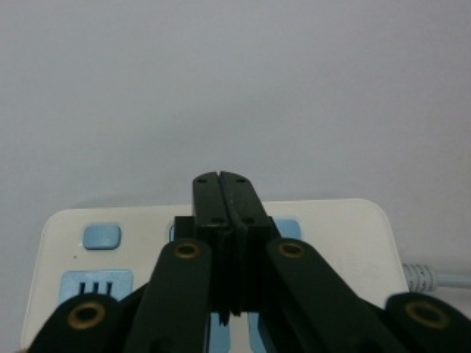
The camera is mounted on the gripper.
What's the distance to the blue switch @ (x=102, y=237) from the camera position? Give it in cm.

Looking through the camera, the blue switch @ (x=102, y=237) is about 15.4cm away.

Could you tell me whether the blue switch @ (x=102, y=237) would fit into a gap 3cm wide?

Yes.

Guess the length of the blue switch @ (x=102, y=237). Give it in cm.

The physical length of the blue switch @ (x=102, y=237) comes to roughly 1.9cm.

